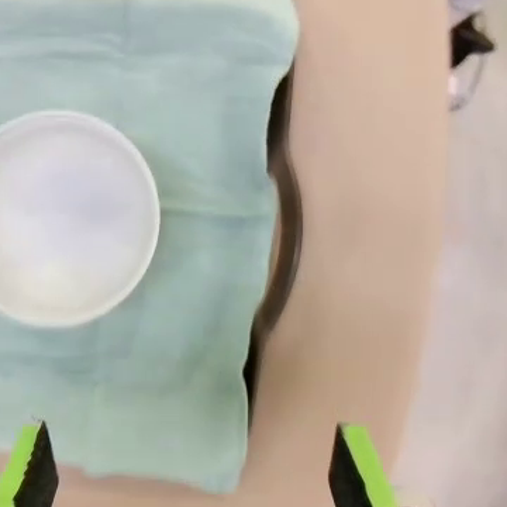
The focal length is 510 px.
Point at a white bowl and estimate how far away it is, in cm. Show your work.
Position in the image: (54, 210)
Edges: (54, 111), (54, 326)
Size in the image = 326 - 111 = 215 px
True size ≈ 11.5 cm
Depth = focal length * true size / size in the image = 510 * 11.5 / 215 = 27.3 cm
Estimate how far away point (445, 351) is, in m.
1.266
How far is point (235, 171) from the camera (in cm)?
29.6
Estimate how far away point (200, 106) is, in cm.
29.2
